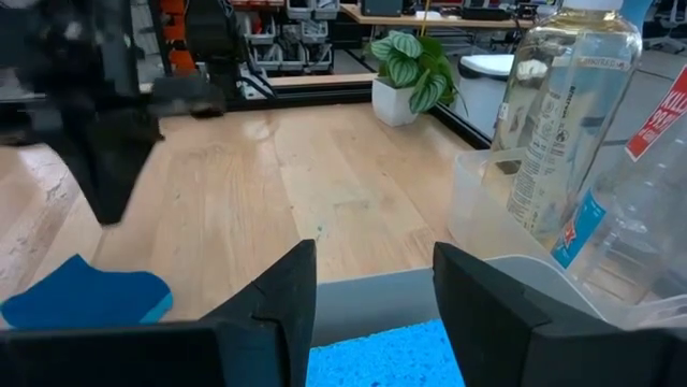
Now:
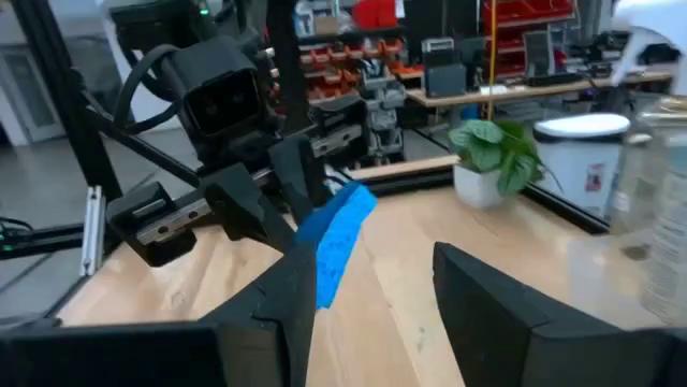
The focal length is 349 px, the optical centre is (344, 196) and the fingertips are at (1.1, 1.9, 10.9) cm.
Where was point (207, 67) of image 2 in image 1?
out of view
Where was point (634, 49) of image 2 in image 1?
out of view
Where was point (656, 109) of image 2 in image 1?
[547, 22]
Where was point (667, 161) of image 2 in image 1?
[548, 82]
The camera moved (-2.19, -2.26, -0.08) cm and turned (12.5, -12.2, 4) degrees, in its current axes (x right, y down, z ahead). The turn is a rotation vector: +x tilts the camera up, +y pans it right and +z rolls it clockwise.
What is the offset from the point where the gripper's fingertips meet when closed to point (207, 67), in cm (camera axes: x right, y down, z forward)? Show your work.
In image 1: out of view, so can't triangulate
Depth ≈ 20.2 cm
Right of the camera = (x − centre x) × depth ÷ focal length = (207 − 344) × 20.2 ÷ 349 = -7.9 cm
Down from the camera = (y − centre y) × depth ÷ focal length = (67 − 196) × 20.2 ÷ 349 = -7.5 cm
From the fingertips = (right, down, depth) − fingertips = (-7.9, -7.5, 20.2) − (1.1, 1.9, 10.9) = (-9.0, -9.4, 9.3) cm
Between the fingers? no
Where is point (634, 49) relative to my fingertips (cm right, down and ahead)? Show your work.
In image 1: out of view, so can't triangulate
Depth ≈ 22.5 cm
Right of the camera ≈ 18.9 cm
Down from the camera ≈ -9.5 cm
From the fingertips = (right, down, depth) − fingertips = (18.9, -9.5, 22.5) − (1.1, 1.9, 10.9) = (17.8, -11.4, 11.6) cm
Between the fingers? no
